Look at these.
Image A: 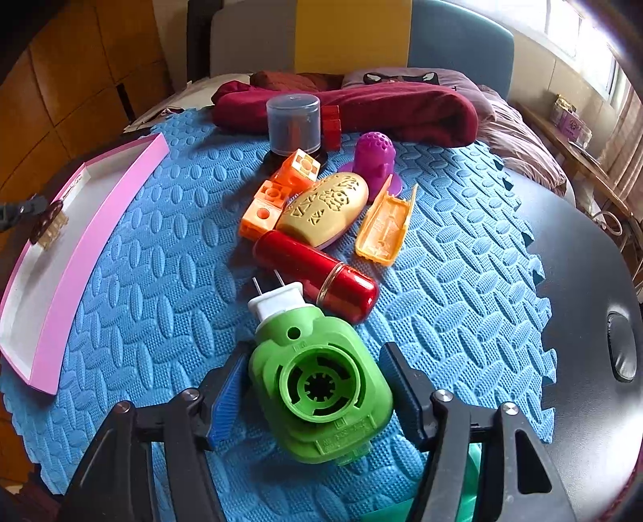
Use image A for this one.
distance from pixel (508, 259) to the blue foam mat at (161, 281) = 265mm
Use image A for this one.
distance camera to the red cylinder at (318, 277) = 119mm
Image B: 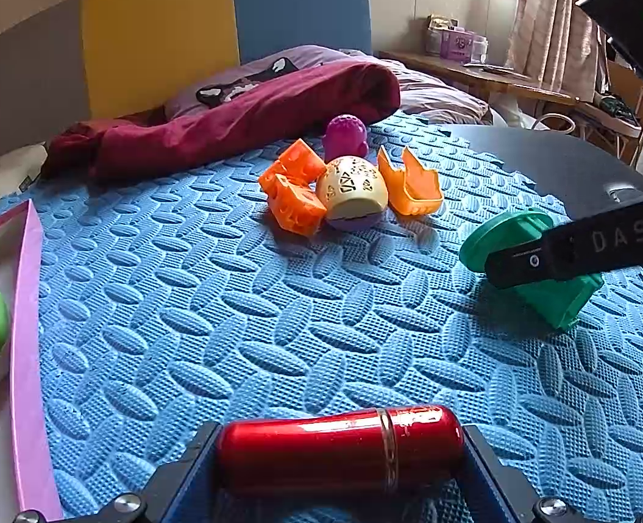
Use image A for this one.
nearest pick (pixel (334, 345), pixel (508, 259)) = pixel (334, 345)
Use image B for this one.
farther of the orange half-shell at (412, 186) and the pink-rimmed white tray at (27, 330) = the orange half-shell
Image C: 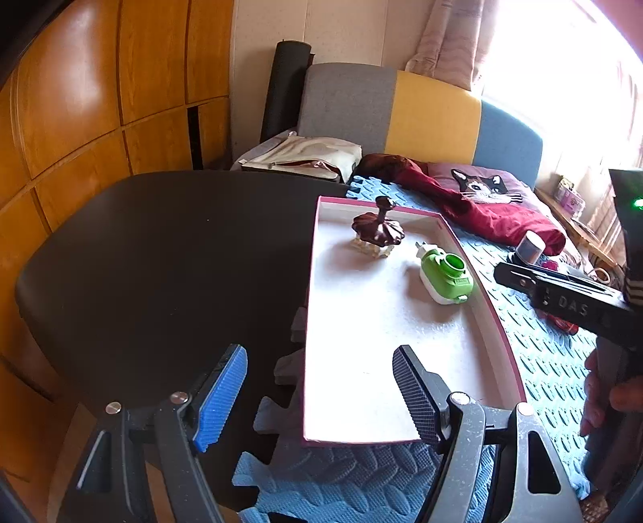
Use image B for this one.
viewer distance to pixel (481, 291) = 180mm
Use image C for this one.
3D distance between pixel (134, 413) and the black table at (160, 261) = 280mm
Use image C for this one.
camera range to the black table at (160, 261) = 286mm
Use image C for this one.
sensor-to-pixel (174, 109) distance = 707mm
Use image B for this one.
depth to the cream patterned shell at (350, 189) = 206mm
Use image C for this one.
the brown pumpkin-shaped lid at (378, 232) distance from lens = 269mm
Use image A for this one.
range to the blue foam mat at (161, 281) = 147mm
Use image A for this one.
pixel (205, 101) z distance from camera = 448mm
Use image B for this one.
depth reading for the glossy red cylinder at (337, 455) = 93mm
